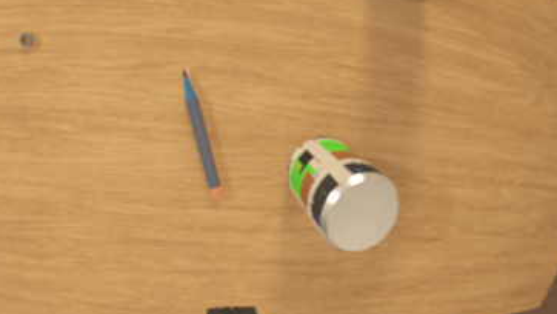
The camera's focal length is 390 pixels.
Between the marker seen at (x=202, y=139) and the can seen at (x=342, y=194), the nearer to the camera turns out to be the can.
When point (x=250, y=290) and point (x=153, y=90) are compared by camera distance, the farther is point (x=250, y=290).
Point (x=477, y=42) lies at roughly 417 mm from the camera.
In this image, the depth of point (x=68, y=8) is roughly 297 mm.
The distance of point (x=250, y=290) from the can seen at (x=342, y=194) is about 212 mm.
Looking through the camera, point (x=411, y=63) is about 403 mm away.
